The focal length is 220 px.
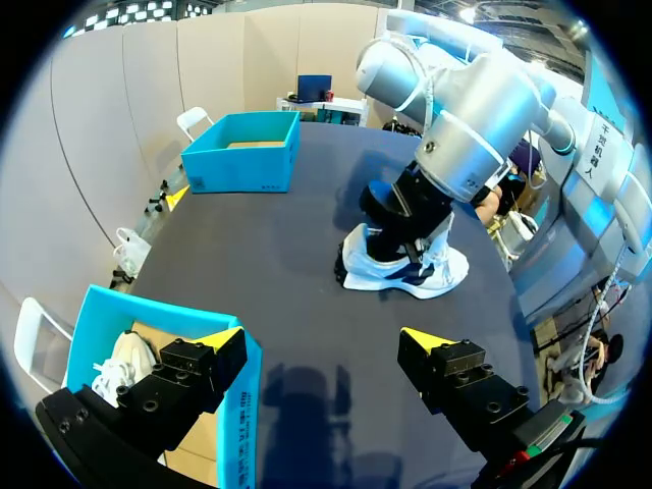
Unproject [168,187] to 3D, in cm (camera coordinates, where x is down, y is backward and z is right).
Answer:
(-68.1, -186.0, -171.8)

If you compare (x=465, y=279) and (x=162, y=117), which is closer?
(x=465, y=279)

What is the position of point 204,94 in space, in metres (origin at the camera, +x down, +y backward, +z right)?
(-1.808, -1.726, -1.393)

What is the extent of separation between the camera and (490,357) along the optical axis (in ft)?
1.017

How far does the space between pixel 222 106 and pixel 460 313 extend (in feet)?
9.651

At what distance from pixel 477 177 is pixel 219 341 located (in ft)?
0.888

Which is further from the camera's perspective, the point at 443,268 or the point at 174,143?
the point at 174,143

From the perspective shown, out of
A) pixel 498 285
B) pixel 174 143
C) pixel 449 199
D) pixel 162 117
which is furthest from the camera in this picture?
pixel 174 143

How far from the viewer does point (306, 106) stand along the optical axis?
156.2cm

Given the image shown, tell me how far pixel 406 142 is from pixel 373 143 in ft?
0.758

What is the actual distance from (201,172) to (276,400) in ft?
1.869

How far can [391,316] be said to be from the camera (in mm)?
372

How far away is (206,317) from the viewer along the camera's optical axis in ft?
0.669

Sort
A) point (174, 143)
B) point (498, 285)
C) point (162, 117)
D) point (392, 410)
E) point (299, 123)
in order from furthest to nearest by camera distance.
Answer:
point (174, 143) → point (162, 117) → point (299, 123) → point (498, 285) → point (392, 410)

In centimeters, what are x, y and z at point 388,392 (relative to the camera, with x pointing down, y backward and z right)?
(23.2, -28.2, 10.5)

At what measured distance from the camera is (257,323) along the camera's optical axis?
1.128 ft

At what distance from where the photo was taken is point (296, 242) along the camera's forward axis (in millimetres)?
466

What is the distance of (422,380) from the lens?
0.255ft

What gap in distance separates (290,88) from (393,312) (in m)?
2.610

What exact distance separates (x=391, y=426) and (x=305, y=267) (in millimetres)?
339

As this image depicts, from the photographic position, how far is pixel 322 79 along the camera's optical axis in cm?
141.0

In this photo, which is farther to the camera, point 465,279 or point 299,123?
point 299,123

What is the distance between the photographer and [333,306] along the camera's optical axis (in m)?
0.378
